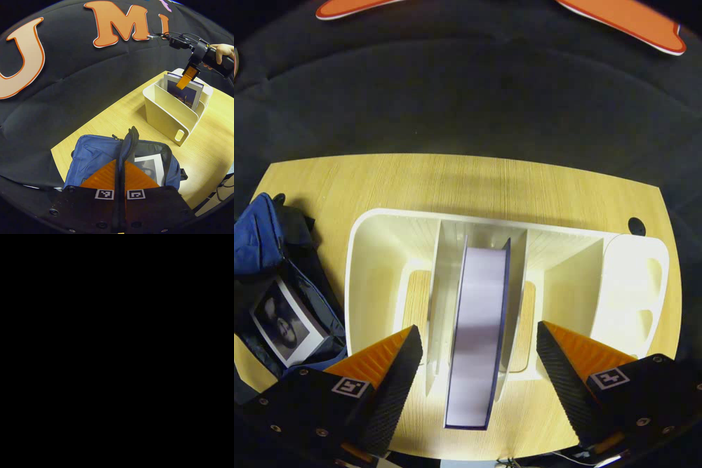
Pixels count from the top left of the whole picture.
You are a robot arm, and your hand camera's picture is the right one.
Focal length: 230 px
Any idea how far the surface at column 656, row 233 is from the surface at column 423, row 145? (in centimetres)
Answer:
around 52.8 centimetres
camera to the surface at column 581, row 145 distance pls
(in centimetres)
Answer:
around 36.4 centimetres
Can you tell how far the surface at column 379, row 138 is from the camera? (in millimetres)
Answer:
around 357 millimetres
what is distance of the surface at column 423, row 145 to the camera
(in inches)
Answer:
around 15.1 inches
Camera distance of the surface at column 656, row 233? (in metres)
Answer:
around 0.379 metres
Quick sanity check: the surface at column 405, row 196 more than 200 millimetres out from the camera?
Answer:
yes
